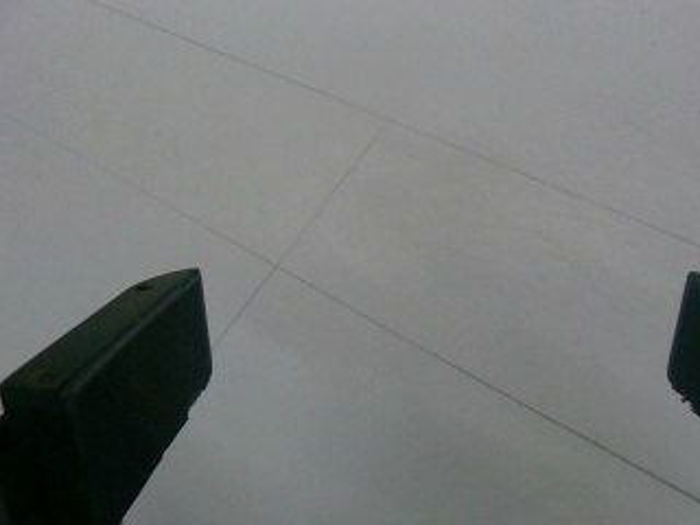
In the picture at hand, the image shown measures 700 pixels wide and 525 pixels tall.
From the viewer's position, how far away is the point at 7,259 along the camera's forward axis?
0.23 metres

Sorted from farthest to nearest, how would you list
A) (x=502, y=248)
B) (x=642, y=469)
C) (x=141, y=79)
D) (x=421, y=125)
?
1. (x=141, y=79)
2. (x=421, y=125)
3. (x=502, y=248)
4. (x=642, y=469)

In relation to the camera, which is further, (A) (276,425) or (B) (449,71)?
(B) (449,71)

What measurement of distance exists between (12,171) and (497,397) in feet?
0.86

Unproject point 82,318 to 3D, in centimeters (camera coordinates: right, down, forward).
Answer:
(-11.3, 2.4, 21.2)

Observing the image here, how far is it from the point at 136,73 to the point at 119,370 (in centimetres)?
25.9

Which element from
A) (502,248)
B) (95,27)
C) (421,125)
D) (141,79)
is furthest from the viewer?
(95,27)

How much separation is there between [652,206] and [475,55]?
0.12m

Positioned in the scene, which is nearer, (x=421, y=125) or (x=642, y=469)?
(x=642, y=469)

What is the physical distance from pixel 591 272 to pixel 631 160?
0.202 feet

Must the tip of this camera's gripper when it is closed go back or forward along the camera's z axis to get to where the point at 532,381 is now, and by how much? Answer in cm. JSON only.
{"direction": "forward", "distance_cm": 6.0}

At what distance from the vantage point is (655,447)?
0.506 feet

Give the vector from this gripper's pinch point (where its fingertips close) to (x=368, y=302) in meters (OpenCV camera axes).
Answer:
(-0.011, 0.010, 0.084)

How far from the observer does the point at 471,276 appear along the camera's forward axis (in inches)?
7.59

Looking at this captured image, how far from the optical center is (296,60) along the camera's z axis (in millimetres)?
266

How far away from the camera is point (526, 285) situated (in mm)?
187

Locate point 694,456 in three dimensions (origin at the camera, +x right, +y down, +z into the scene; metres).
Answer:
(0.118, 0.066, 0.151)

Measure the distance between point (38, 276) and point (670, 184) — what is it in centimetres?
28.5

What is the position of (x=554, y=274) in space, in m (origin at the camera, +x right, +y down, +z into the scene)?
(0.084, 0.005, 0.187)

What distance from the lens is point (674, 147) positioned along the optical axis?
0.20 metres

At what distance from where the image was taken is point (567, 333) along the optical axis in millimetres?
176

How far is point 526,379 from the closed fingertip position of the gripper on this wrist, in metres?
0.09

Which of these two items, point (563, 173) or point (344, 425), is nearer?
point (344, 425)

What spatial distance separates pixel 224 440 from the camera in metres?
0.18

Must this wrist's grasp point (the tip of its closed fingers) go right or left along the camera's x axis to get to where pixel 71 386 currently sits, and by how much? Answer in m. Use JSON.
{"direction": "left", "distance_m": 0.053}

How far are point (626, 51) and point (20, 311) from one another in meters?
0.32

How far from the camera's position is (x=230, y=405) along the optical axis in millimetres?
186
